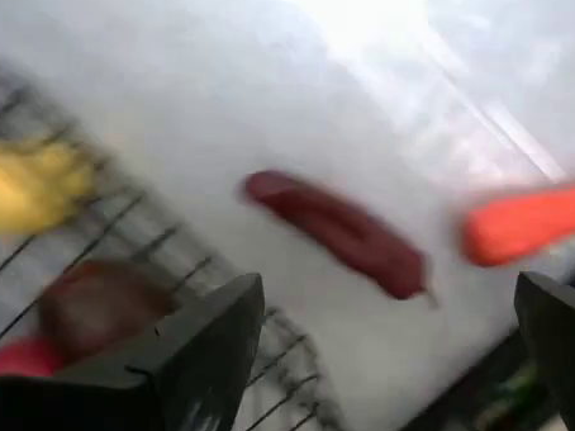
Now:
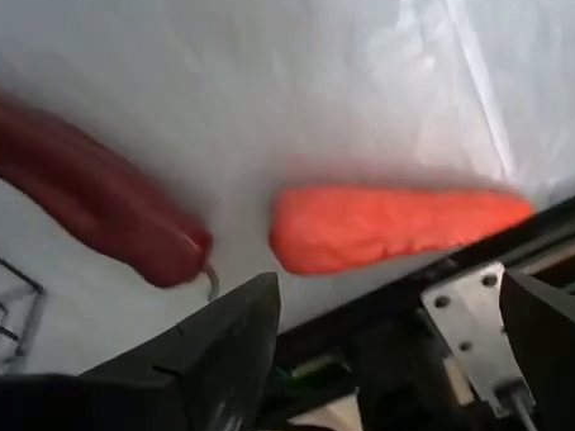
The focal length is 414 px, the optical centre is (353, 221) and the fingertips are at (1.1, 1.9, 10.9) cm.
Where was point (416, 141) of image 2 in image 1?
[544, 157]
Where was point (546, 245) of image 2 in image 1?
out of view
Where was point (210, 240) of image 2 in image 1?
[425, 257]
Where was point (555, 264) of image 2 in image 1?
out of view
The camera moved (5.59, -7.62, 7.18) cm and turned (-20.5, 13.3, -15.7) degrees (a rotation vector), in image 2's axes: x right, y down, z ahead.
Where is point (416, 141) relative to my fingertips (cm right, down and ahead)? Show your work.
Same point in image 1: (544, 157)
Lens distortion: small
Corrected for the turn = (544, 157) rotated by (20.5, -13.3, 15.7) degrees = (481, 49)
Shift in y = 49 - 141 = -92 px
Pixels from centre = 49 - 221 = -172 px
Depth = (focal length * move down - pixels from centre * move ahead) / shift = (414 * (-7.62) - (-172) * 7.18) / (-92) = (-3154.68 - (-1234.96)) / (-92) = -1919.72 / (-92) = 20.9 cm
Right of the camera = (x - centre x) * depth / focal length = (416 - 353) * 20.9 / 414 = 3.2 cm
Down from the camera = (y - centre y) * depth / focal length = (141 - 221) * 20.9 / 414 = -4.0 cm
From the fingertips = (right, down, depth) - fingertips = (3.2, -4.0, 20.9) - (1.1, 1.9, 10.9) = (2.1, -5.9, 10.0) cm
Between the fingers? no
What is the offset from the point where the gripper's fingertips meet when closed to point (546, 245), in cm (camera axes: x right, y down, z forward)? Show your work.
Same point in image 1: out of view, so can't triangulate
Depth by eye: about 23.8 cm
Right of the camera = (x - centre x) * depth / focal length = (546 - 353) * 23.8 / 414 = 11.1 cm
Down from the camera = (y - centre y) * depth / focal length = (245 - 221) * 23.8 / 414 = 1.4 cm
From the fingertips = (right, down, depth) - fingertips = (11.1, 1.4, 23.8) - (1.1, 1.9, 10.9) = (10.0, -0.5, 12.9) cm
Between the fingers? no
